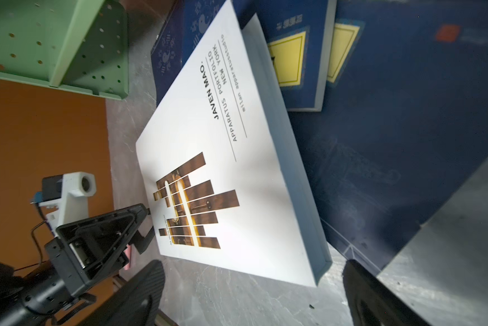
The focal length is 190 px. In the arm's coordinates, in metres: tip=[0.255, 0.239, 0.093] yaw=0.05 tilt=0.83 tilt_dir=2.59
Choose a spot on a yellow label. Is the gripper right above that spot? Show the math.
Yellow label: at (287, 48)
Going straight down, the gripper lands at: (283, 246)
Offset right in the picture ≈ -0.005 m (measured parallel to the ground, though from here the point appears right of the landing spot)
Offset up in the picture ≈ 0.120 m
Picture right, in the arm's axes = (cos(yaw), sin(yaw)) = (cos(0.05), sin(0.05)) = (0.999, 0.050)
Picture up, in the arm's axes = (-sin(yaw), cos(yaw)) = (-0.050, 0.999)
Move = offset right × picture right + offset up × picture up = -0.005 × (0.999, 0.050) + 0.120 × (-0.050, 0.999) = (-0.011, 0.120) m
New position = tip + move = (0.255, 0.239) + (-0.011, 0.120) = (0.244, 0.359) m
Length of the move = √((-0.011)² + 0.120²) = 0.121 m
Lined up (within 0.02 m)? 0.121 ≥ 0.02, so no
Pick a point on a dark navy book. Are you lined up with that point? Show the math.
Dark navy book: at (424, 99)
Going straight down, the gripper lands at: (283, 246)
Offset right in the picture ≈ 0.064 m
Offset up in the picture ≈ 0.078 m
Picture right, in the arm's axes = (cos(yaw), sin(yaw)) = (cos(0.05), sin(0.05)) = (0.999, 0.050)
Picture up, in the arm's axes = (-sin(yaw), cos(yaw)) = (-0.050, 0.999)
Move = offset right × picture right + offset up × picture up = 0.064 × (0.999, 0.050) + 0.078 × (-0.050, 0.999) = (0.060, 0.081) m
New position = tip + move = (0.255, 0.239) + (0.060, 0.081) = (0.315, 0.320) m
Length of the move = √(0.060² + 0.081²) = 0.101 m
Lined up (within 0.02 m)? 0.101 ≥ 0.02, so no
